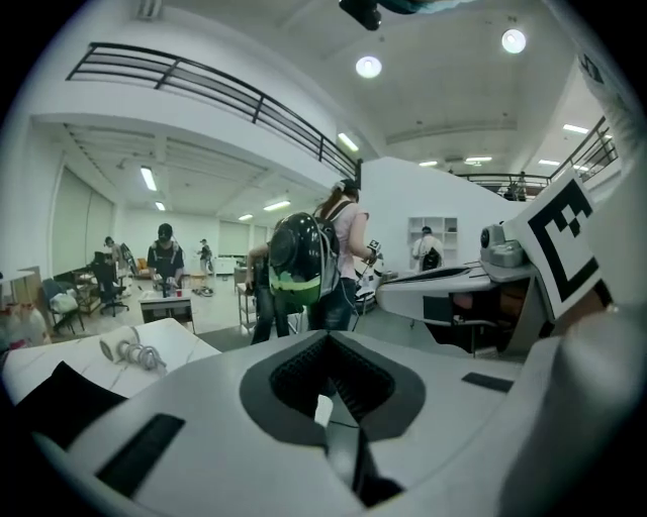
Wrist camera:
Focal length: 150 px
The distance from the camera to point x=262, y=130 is 1.76 meters.
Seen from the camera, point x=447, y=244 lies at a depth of 2.61 meters.
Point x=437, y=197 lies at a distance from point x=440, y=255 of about 1.38 meters.
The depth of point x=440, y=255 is 2.25 meters.
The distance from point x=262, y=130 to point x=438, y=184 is 3.45 meters.
